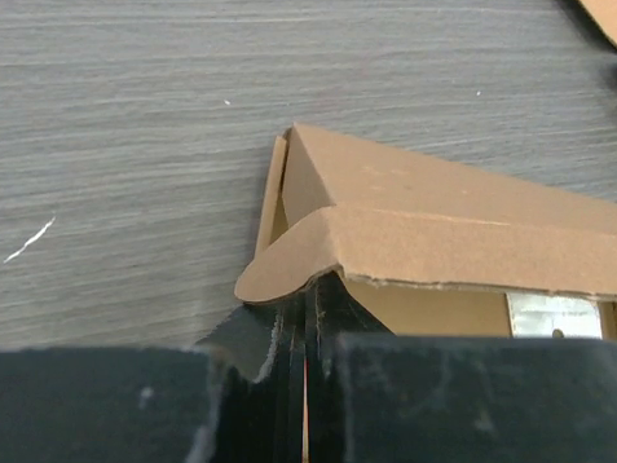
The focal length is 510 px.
Question: what is distance of the white label at pixel x=554, y=313 to the camera
Answer: About 10.2 in from the camera.

Question: what is distance of the rounded ear at pixel x=289, y=268 to the camera
Answer: About 4.2 in from the camera.

Question: what is distance of the surface at x=305, y=20 to the camera
Answer: About 11.5 in from the camera.

Question: what is distance of the surface at x=17, y=35 to the camera
Answer: About 9.7 in from the camera.

Question: what is distance of the surface at x=82, y=80 to the camera
Answer: About 9.7 in from the camera.

Question: what is distance of the surface at x=272, y=220 to the camera
Answer: About 9.3 in from the camera.

Question: Out of the surface at x=312, y=316 and the surface at x=289, y=114, which is closer in?
Answer: The surface at x=312, y=316 is in front.

Question: Is the surface at x=188, y=83 less than 20 in from the camera?
Answer: yes

